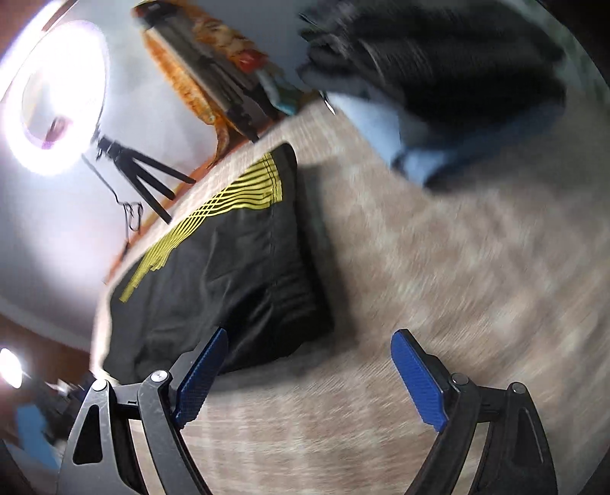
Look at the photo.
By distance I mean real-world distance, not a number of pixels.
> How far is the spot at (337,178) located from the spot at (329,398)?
18.1 centimeters
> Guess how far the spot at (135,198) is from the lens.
41.7 centimeters
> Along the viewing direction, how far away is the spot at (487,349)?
10.0 centimeters
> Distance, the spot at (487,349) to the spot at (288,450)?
14.8 centimeters
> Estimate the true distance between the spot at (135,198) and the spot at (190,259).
33.6 centimeters
